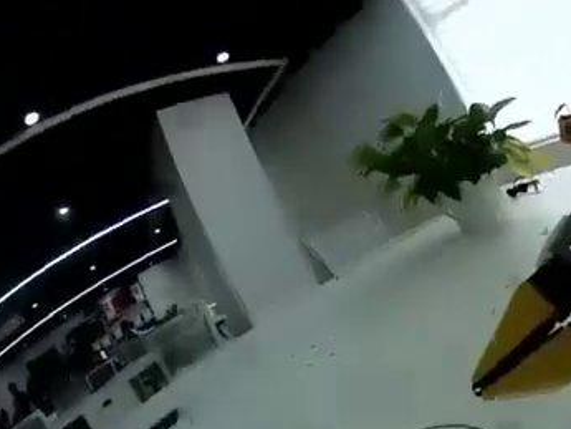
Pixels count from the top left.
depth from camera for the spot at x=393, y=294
22.9in.
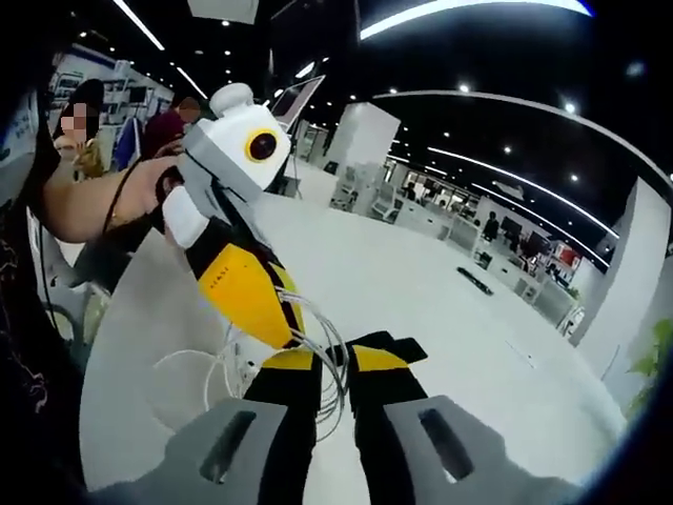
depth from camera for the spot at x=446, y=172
179.0in.
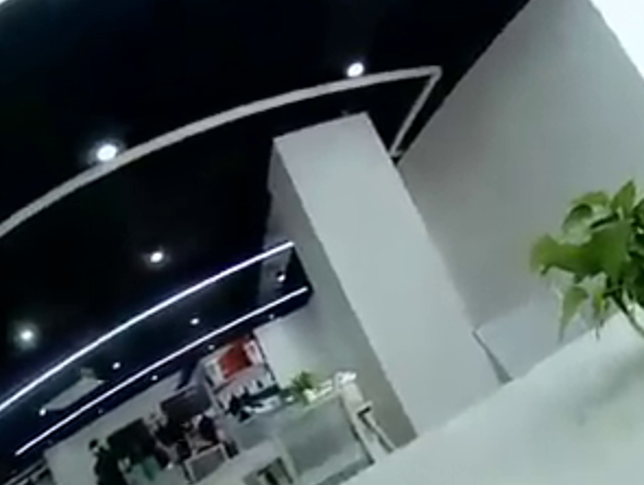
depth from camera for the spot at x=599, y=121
86.4in.
